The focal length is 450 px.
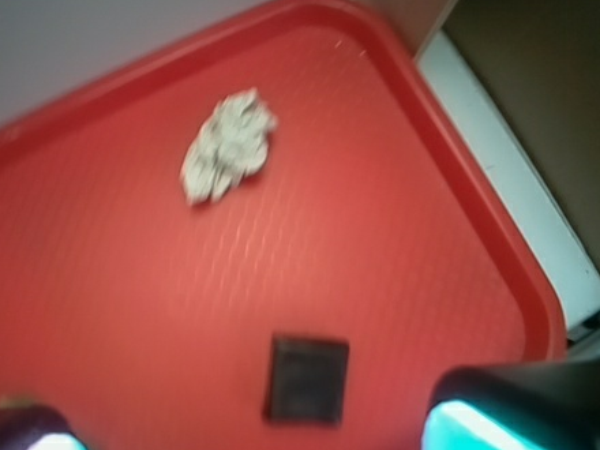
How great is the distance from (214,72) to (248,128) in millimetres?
62

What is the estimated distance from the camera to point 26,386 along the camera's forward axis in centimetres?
24.6

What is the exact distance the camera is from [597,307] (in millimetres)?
301

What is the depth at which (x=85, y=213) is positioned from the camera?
27.1 cm

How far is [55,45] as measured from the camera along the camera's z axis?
243 millimetres

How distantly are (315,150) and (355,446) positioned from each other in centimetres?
18.4

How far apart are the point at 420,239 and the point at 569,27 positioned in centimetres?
14.3

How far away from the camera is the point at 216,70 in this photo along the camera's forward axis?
0.985 feet

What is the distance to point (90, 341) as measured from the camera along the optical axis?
0.838 feet

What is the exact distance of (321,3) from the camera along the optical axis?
306mm

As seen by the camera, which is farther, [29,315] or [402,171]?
[402,171]

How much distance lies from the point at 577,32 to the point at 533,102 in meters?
0.055

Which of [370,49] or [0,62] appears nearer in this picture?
[0,62]

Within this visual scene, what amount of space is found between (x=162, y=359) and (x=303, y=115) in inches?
7.02

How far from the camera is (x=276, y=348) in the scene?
248mm

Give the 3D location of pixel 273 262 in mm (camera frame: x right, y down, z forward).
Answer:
(-16, 23, 278)

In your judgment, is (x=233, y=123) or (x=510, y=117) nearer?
(x=233, y=123)

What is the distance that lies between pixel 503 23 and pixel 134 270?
275 millimetres

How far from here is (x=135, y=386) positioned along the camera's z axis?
25.3 centimetres

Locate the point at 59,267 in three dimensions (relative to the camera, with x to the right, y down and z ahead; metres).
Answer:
(-0.148, 0.026, 0.263)

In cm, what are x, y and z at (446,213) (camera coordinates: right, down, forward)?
(9.4, -0.8, 29.6)
